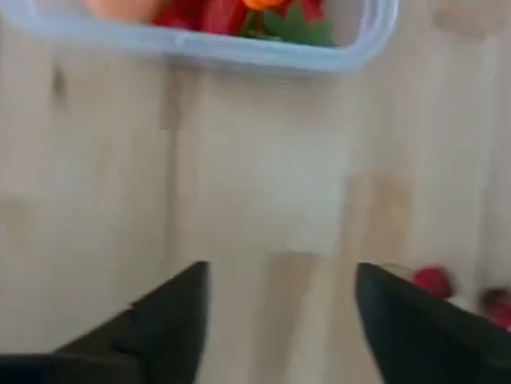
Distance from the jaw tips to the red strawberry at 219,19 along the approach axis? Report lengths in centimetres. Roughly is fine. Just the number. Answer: 13
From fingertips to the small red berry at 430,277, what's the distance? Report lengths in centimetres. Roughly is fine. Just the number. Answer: 16
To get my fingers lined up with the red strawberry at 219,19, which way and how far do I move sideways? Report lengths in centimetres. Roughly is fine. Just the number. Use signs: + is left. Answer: 3
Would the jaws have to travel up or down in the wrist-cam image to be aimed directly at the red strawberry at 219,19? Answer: up
